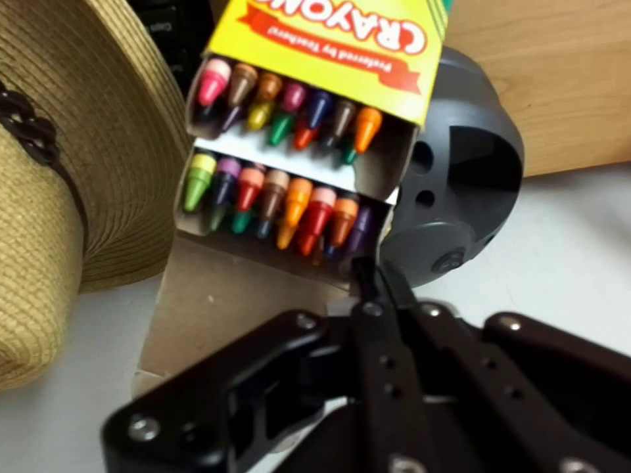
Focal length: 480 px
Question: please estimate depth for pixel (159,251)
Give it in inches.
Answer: 12.3 inches.

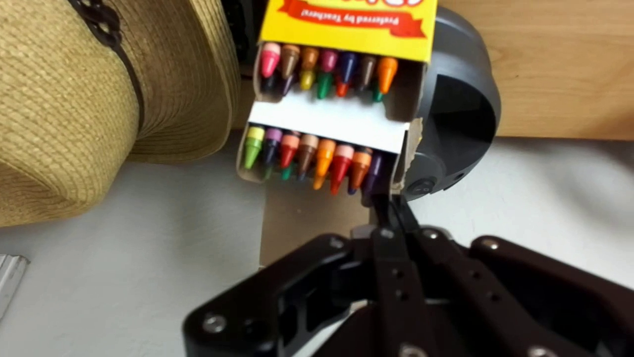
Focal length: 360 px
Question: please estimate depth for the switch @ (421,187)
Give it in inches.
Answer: 10.4 inches.

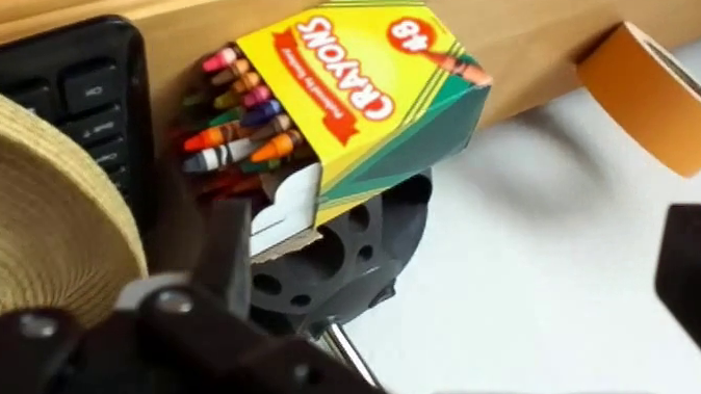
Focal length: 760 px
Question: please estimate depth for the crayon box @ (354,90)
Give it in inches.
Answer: 12.5 inches.

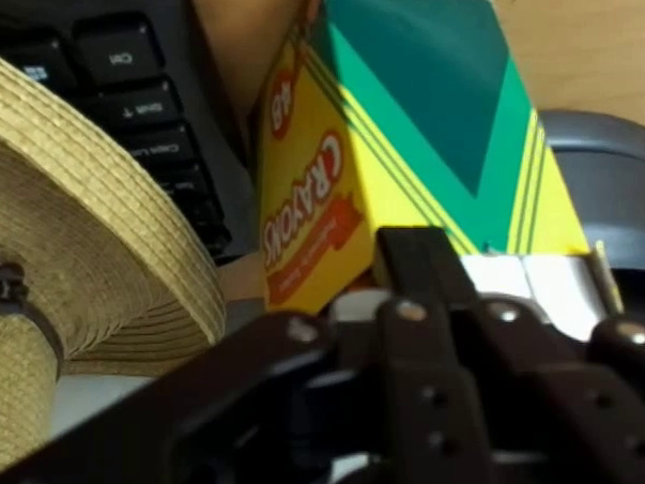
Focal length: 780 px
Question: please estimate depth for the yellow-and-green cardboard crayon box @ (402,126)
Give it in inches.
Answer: 7.5 inches.

